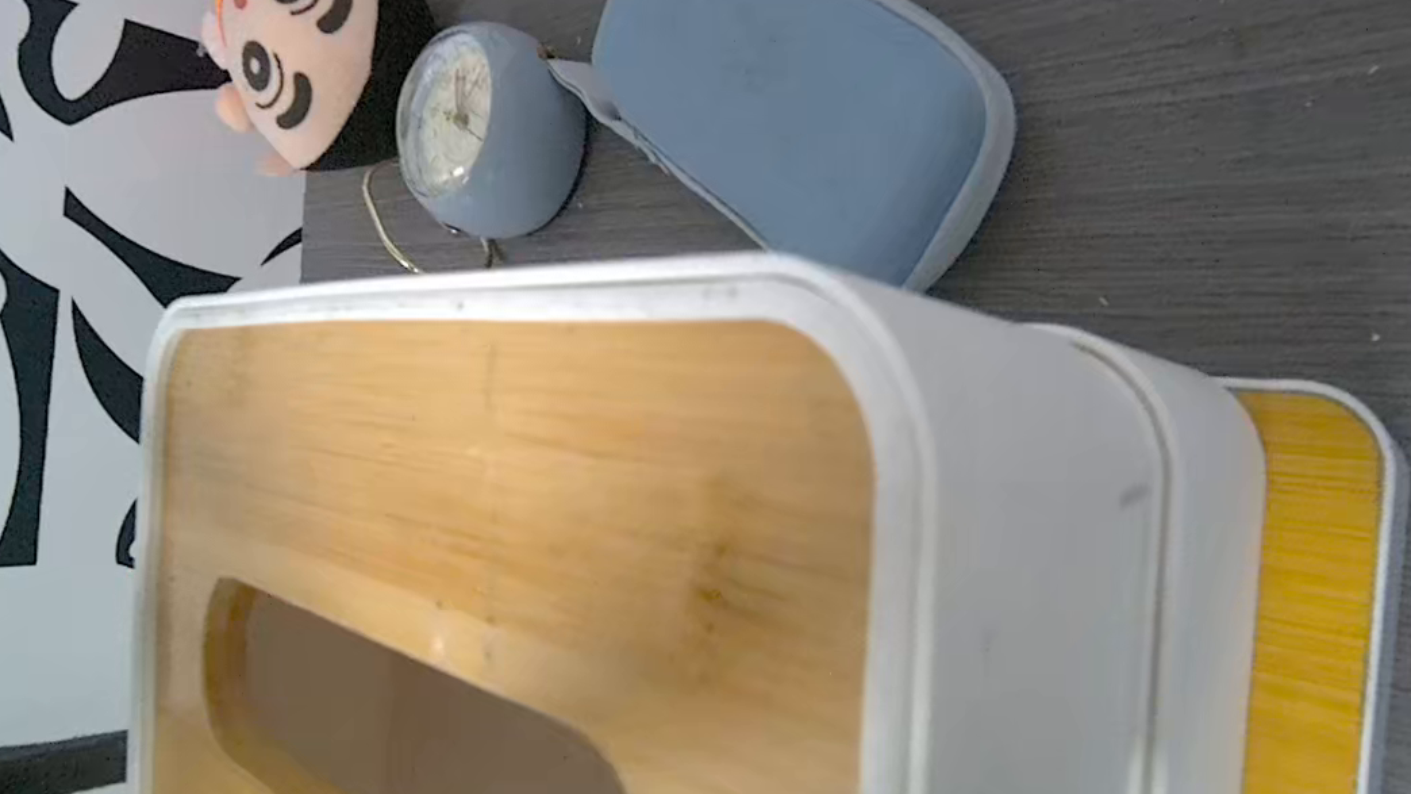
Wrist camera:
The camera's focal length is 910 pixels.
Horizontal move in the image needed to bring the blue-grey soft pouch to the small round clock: left.
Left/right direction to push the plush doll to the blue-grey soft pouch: right.
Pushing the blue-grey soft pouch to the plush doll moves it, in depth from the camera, farther
